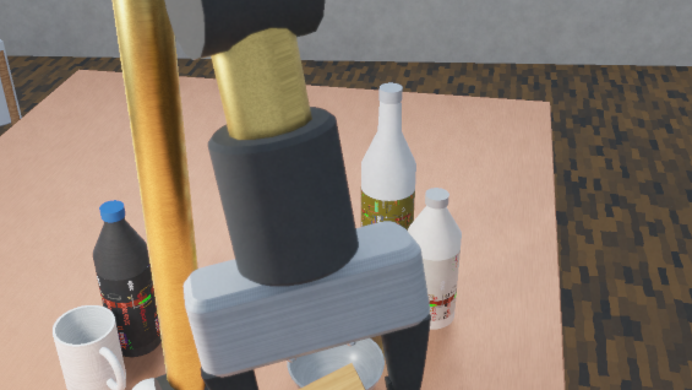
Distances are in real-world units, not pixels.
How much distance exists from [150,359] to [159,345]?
0.096 ft

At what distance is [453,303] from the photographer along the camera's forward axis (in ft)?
3.579

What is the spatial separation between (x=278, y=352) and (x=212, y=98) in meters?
1.353

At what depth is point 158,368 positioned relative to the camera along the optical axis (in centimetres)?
102.8

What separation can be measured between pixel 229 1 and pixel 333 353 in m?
0.742

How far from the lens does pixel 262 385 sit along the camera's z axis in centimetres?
100.4

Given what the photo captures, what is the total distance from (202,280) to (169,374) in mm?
425

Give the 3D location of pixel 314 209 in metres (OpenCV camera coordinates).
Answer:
(-0.016, 0.007, 0.395)

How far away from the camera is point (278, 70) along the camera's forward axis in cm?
38.0

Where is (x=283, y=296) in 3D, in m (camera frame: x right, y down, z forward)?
(-0.033, 0.053, 0.415)

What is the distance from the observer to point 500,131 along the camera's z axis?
5.184 ft

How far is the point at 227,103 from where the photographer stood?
391mm

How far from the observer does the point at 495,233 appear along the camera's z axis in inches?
50.65

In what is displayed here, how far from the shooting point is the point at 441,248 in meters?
1.022

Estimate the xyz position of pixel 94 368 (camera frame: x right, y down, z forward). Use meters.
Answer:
(-0.305, 0.211, 0.953)

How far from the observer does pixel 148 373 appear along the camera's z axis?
1.021 meters
